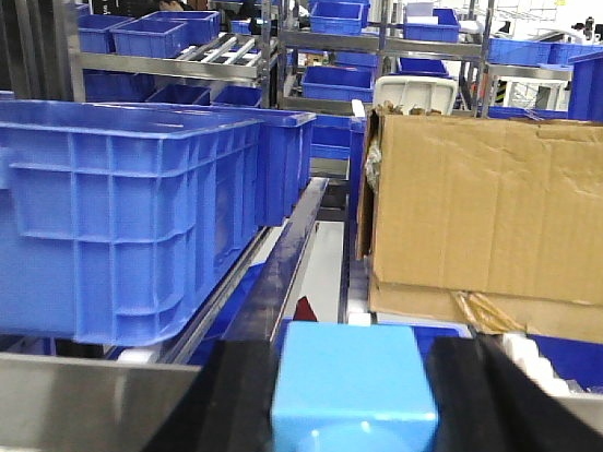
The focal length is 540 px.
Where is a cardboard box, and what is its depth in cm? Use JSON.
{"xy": [534, 218], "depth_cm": 47.6}
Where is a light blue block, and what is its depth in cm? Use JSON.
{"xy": [352, 403], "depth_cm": 9.3}
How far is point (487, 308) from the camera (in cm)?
50.4
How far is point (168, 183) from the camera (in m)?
0.40
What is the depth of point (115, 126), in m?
0.78
